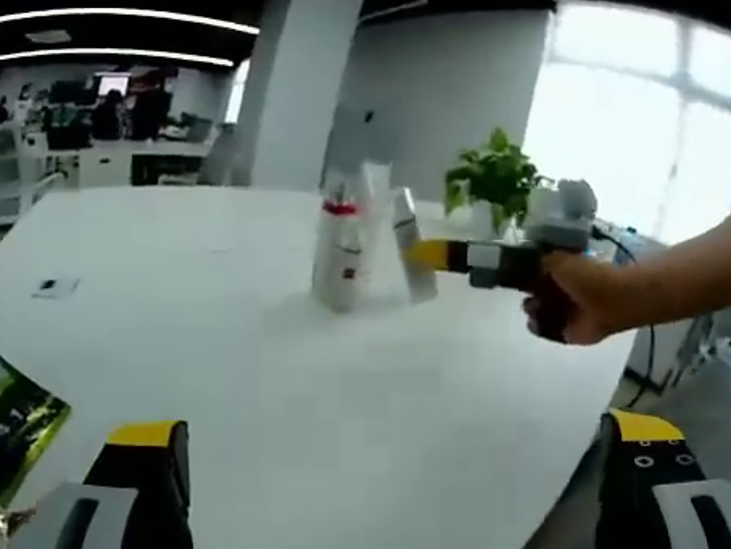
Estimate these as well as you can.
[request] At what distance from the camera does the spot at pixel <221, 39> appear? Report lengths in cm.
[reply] 408.9
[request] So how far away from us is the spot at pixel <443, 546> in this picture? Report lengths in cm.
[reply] 16.4
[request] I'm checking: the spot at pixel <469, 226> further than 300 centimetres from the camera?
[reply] Nope.
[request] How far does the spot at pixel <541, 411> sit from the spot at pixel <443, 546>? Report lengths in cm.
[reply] 20.3
